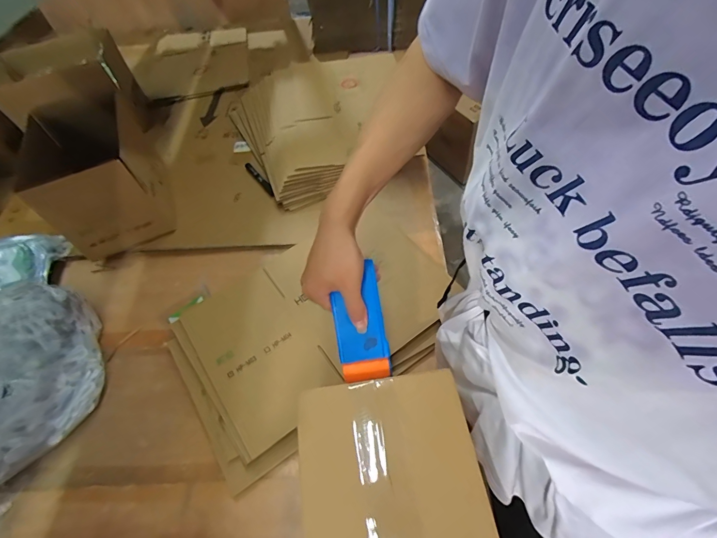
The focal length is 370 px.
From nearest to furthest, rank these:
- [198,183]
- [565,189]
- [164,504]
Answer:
[565,189] → [164,504] → [198,183]

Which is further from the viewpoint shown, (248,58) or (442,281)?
(248,58)

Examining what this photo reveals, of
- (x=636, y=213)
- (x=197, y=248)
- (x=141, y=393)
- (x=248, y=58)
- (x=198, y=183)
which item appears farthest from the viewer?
(x=248, y=58)

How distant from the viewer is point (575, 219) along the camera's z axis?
21.1 cm

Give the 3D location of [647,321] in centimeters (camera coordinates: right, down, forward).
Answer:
(14.5, 2.6, 18.8)

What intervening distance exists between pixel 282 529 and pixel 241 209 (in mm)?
604

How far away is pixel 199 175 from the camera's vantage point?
893mm

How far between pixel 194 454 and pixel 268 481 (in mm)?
123

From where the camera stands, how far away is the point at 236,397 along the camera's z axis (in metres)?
0.583

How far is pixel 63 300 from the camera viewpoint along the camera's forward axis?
25.25 inches

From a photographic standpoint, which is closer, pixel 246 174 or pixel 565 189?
pixel 565 189

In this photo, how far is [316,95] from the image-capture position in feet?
3.153

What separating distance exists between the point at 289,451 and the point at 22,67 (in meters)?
1.143

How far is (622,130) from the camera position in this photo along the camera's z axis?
6.99 inches

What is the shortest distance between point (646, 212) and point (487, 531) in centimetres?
32.2

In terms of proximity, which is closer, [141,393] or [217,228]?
[141,393]

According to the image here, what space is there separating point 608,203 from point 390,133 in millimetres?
265

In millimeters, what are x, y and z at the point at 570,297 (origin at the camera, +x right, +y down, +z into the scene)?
(131, 17, 230)

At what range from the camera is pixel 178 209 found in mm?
805

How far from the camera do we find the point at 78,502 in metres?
0.545

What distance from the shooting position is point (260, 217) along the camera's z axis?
2.673 feet

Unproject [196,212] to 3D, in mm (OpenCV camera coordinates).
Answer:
(-353, -123, 815)

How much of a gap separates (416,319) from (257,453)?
0.320 m
